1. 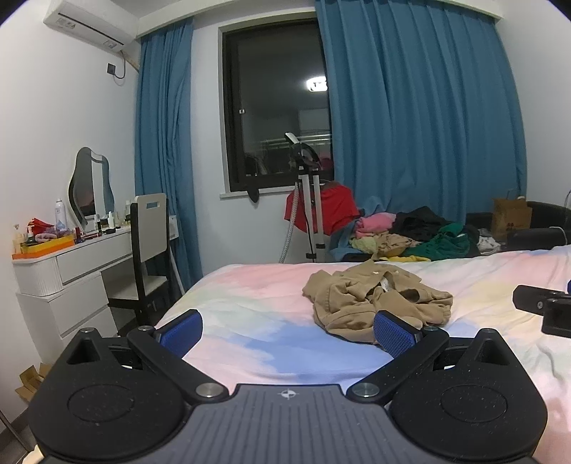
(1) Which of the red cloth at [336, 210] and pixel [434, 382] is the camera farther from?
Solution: red cloth at [336, 210]
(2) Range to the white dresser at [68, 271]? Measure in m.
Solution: 0.82
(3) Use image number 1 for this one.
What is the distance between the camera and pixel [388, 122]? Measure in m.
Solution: 1.43
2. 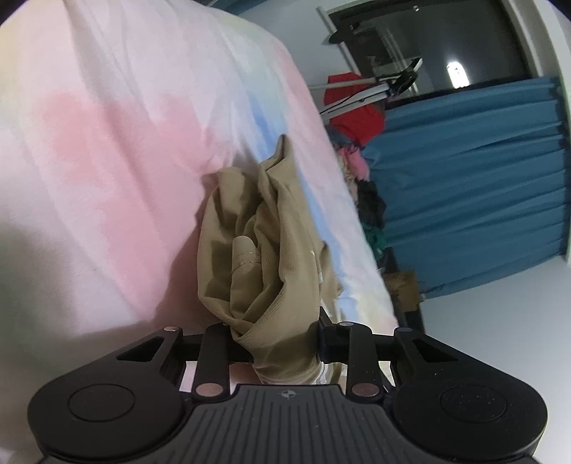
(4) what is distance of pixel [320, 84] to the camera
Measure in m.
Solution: 1.34
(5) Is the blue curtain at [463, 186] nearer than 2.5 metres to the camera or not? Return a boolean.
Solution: True
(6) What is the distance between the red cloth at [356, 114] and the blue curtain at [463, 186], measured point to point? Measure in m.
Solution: 0.95
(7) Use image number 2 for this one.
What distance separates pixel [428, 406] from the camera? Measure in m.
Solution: 0.05
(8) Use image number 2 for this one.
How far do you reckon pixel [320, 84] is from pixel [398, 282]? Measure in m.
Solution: 1.41
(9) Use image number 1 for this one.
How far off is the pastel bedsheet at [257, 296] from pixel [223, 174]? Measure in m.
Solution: 1.40
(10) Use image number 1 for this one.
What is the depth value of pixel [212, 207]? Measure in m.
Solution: 1.84
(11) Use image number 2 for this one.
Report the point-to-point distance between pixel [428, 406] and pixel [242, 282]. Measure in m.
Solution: 0.10
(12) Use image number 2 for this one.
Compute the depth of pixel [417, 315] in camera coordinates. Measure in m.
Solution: 1.80
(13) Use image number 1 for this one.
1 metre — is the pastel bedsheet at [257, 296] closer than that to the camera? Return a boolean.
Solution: True
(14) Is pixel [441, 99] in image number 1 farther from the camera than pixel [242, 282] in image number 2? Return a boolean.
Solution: True
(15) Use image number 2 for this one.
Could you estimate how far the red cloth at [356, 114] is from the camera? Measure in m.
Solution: 1.20
